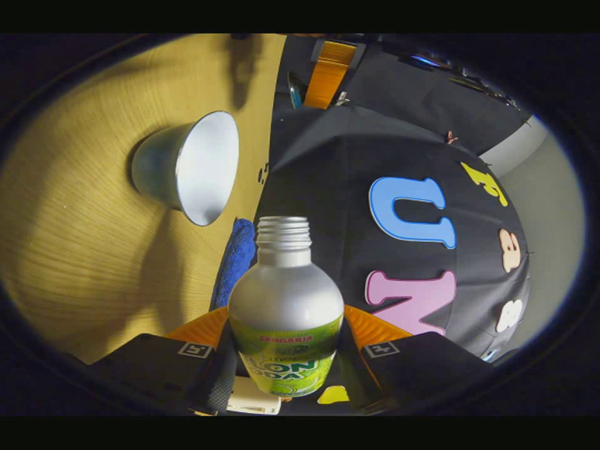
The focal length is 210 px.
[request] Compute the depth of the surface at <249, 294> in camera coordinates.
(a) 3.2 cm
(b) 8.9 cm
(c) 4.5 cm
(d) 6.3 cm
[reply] (b) 8.9 cm
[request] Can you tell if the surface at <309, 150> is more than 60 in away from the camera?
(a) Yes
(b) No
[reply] (b) No
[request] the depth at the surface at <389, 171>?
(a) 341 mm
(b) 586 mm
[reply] (b) 586 mm
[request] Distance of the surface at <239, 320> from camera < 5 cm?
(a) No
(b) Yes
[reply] (a) No
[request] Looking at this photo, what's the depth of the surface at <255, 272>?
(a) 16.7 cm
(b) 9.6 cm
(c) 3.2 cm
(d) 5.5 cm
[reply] (b) 9.6 cm
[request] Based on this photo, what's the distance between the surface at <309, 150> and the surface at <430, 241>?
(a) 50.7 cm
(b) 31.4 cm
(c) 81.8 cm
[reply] (a) 50.7 cm
